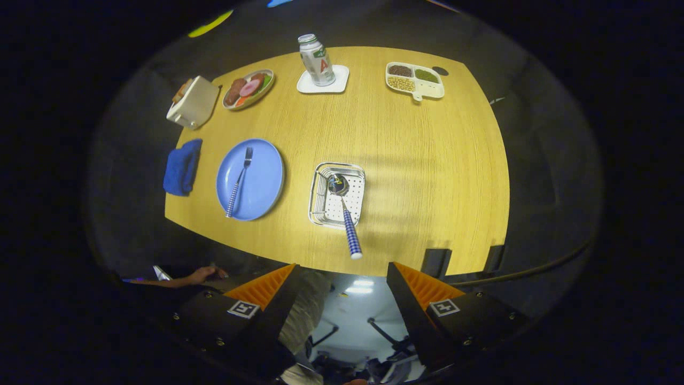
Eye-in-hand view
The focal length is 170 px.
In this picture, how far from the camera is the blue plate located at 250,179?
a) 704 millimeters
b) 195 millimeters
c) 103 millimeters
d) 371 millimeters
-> d)
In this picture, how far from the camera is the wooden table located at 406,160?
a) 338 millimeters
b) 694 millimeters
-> a)
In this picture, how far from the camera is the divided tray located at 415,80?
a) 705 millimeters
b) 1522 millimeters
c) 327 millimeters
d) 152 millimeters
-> c)
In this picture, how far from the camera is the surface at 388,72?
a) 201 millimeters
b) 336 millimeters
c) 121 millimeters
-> b)
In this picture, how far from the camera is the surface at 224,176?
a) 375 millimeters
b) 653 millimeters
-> a)
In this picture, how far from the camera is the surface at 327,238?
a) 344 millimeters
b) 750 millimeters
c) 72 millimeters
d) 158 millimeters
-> a)
